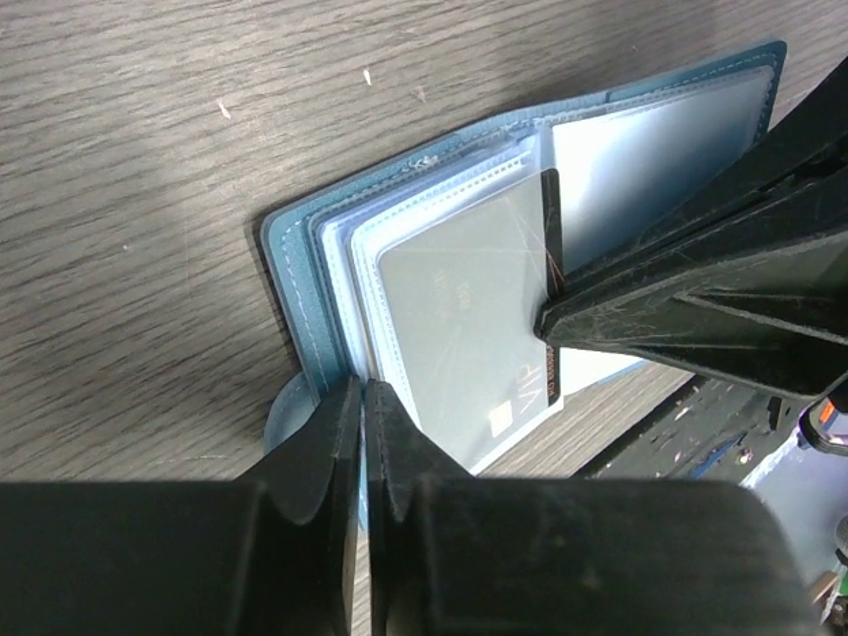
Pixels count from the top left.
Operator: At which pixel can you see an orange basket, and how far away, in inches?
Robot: orange basket not visible
Operator: Relative to the hand, does the grey card @ <460, 305> fall on the left or right?
Robot: right
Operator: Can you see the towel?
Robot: no
